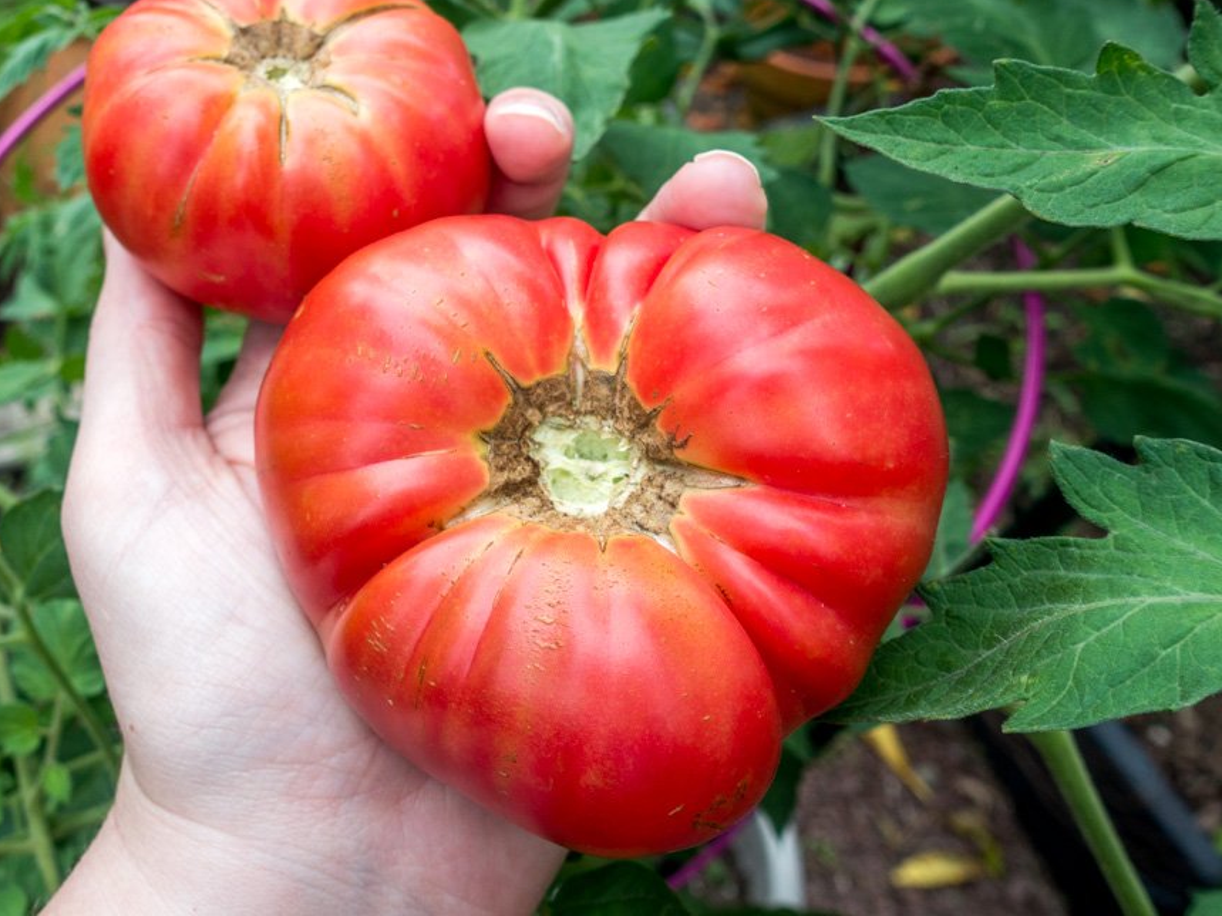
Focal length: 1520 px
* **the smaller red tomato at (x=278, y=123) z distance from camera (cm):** 28.7
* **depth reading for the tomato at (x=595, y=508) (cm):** 25.3
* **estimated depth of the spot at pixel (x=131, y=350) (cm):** 33.7
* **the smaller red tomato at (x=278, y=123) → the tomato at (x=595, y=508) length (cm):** 9.5
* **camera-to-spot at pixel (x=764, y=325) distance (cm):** 25.2
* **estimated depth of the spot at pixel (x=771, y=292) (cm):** 25.5
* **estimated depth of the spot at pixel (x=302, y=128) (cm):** 28.6
